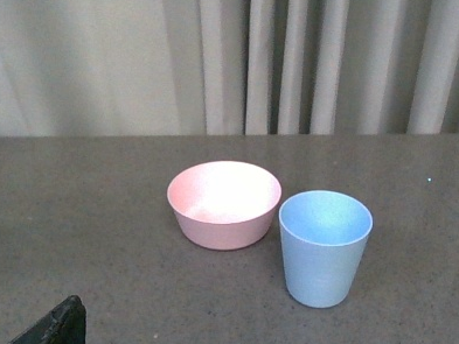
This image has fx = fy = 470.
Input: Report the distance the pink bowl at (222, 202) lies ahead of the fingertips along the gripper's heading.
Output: 396 mm
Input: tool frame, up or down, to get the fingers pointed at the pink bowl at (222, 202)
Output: Down
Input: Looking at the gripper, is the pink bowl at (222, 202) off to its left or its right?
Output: Left
